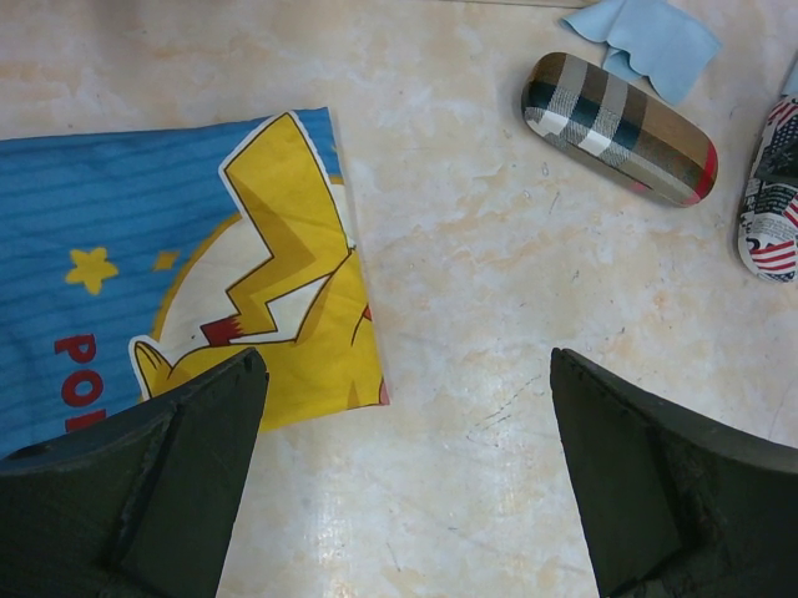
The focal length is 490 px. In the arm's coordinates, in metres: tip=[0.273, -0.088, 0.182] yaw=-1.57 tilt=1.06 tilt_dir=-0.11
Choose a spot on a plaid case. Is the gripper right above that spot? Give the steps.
Plaid case: pixel (589, 112)
Spot straight below the gripper: (364, 375)
Error right in the picture ≈ 0.148 m
Error up in the picture ≈ 0.175 m
Picture right, in the arm's axes = (cos(yaw), sin(yaw)) = (cos(-1.57), sin(-1.57)) = (0.001, -1.000)
Picture up, in the arm's axes = (-sin(yaw), cos(yaw)) = (1.000, 0.001)
Move = error right · picture right + error up · picture up = 0.148 · (0.001, -1.000) + 0.175 · (1.000, 0.001) = (0.175, -0.148) m
Target = tip + move = (0.273, -0.088) + (0.175, -0.148) = (0.448, -0.236) m
Distance to move = √(0.175² + (-0.148)²) = 0.229 m
Lined up (within 0.02 m)? 0.229 ≥ 0.02, so no
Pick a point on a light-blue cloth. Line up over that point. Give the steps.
Light-blue cloth: pixel (657, 42)
Spot straight below the gripper: (364, 375)
Error right in the picture ≈ 0.230 m
Error up in the picture ≈ 0.261 m
Picture right, in the arm's axes = (cos(yaw), sin(yaw)) = (cos(-1.57), sin(-1.57)) = (0.001, -1.000)
Picture up, in the arm's axes = (-sin(yaw), cos(yaw)) = (1.000, 0.001)
Move = error right · picture right + error up · picture up = 0.230 · (0.001, -1.000) + 0.261 · (1.000, 0.001) = (0.261, -0.230) m
Target = tip + move = (0.273, -0.088) + (0.261, -0.230) = (0.534, -0.318) m
Distance to move = √(0.261² + (-0.230)²) = 0.348 m
Lined up to begin with (within 0.02 m)? 0.348 ≥ 0.02, so no
